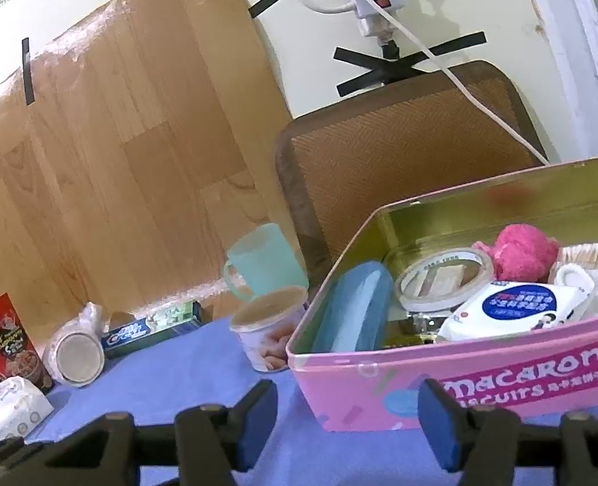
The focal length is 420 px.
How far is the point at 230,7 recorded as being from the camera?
54.5 cm

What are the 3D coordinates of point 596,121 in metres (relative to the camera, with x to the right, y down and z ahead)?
(0.440, -0.197, 0.509)

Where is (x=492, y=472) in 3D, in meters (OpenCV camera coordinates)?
(0.032, 0.039, 0.059)

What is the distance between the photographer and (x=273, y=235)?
549mm

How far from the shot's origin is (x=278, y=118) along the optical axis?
59.0 centimetres

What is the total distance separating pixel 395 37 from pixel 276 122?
0.686 feet

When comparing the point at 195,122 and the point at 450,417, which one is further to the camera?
the point at 195,122

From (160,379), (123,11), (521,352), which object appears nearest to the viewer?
(521,352)

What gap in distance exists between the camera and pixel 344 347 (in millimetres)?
287

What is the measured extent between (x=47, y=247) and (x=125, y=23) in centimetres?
41.1

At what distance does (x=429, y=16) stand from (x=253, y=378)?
20.93 inches

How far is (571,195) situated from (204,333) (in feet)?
1.646

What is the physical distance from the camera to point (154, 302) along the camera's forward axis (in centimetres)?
69.9

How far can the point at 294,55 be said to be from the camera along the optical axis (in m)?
0.566

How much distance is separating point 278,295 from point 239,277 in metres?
0.175

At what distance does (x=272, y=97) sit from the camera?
581 mm

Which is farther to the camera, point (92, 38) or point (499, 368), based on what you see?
point (92, 38)

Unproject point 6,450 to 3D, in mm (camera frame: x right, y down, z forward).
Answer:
(-167, 107, 172)

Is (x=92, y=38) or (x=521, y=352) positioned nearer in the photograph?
(x=521, y=352)

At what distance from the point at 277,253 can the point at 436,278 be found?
24.3cm

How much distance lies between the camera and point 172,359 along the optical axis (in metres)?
0.533

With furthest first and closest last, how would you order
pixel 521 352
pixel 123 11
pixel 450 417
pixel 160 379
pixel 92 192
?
pixel 92 192 → pixel 123 11 → pixel 160 379 → pixel 521 352 → pixel 450 417

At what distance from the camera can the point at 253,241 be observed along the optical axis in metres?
0.566
